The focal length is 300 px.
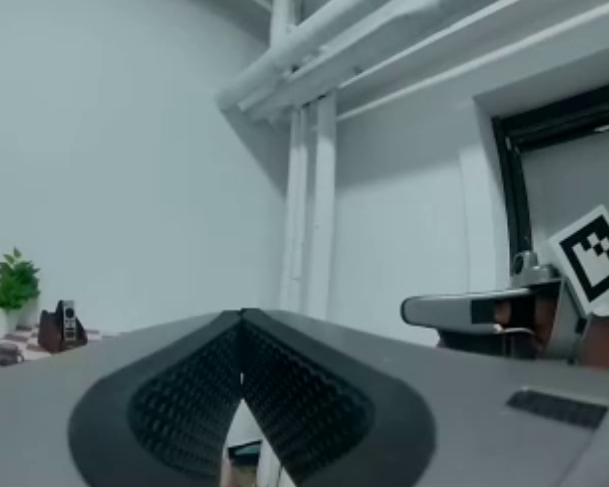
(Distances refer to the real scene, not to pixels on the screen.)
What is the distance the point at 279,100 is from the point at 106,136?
0.88 m

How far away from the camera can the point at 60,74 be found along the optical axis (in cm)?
89.2

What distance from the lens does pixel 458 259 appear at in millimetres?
1120

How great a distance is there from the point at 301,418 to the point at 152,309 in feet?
4.56

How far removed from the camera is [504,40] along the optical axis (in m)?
1.00

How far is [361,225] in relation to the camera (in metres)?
1.43

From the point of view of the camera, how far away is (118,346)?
81 mm

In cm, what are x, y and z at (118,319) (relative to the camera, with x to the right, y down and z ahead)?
(-78.3, 36.6, 117.2)

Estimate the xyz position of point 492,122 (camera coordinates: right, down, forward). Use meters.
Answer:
(0.866, -0.494, 1.220)

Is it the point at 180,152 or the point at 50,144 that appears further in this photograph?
the point at 180,152

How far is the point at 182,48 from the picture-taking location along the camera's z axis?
1.30 metres

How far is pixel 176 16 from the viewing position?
1.25 m

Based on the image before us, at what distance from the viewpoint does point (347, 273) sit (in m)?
1.44

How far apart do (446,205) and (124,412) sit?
1274mm

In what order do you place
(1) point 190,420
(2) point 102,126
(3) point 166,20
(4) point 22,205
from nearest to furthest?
(1) point 190,420
(4) point 22,205
(2) point 102,126
(3) point 166,20

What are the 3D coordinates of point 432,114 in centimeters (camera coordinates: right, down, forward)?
(58.0, -53.4, 122.2)

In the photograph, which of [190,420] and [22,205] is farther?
[22,205]

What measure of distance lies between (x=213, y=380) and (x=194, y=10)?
1953 millimetres

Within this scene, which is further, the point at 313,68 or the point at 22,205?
the point at 313,68

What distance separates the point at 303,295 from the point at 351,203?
1.618 feet

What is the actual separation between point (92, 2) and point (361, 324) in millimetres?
2017

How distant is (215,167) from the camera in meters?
1.48

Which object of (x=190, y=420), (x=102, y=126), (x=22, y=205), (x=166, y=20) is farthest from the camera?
(x=166, y=20)
